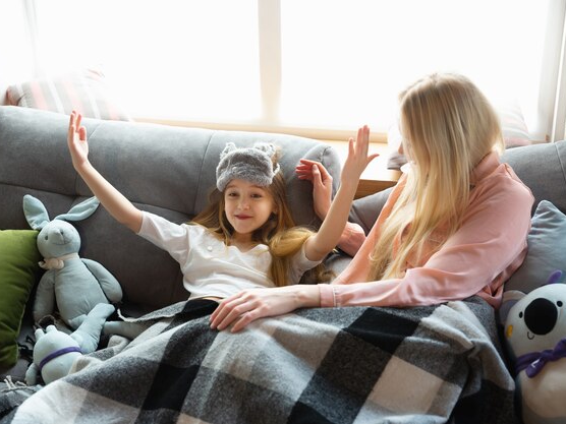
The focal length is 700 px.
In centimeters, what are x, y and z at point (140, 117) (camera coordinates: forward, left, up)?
(288, 59, 39)

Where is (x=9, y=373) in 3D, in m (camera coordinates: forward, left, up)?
(1.86, 0.73, -0.43)

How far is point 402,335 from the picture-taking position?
1.46 m

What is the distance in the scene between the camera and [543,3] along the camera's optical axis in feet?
7.71

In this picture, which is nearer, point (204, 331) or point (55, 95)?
point (204, 331)

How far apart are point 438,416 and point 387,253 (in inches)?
20.3

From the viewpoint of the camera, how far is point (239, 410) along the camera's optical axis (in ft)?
4.66

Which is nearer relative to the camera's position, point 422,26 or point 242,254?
point 242,254

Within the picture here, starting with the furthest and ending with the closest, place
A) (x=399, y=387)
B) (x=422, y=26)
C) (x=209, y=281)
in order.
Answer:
1. (x=422, y=26)
2. (x=209, y=281)
3. (x=399, y=387)

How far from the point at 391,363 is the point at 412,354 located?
0.16 feet

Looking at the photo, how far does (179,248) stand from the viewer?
78.9 inches

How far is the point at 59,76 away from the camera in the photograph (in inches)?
105

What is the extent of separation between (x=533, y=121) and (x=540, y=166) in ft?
2.16

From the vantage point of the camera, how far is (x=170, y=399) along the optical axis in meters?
1.49

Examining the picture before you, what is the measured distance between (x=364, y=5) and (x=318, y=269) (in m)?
1.07

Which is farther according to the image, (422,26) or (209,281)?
(422,26)

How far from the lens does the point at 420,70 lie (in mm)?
2508

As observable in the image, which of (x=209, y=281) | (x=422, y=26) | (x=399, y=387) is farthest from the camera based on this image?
(x=422, y=26)

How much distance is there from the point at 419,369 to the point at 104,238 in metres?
1.11

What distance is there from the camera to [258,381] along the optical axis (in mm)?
1410

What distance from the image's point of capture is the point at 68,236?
2038 millimetres

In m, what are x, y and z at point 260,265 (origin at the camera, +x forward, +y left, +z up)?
(1.94, 0.06, -0.15)

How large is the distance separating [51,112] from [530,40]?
1.67 m
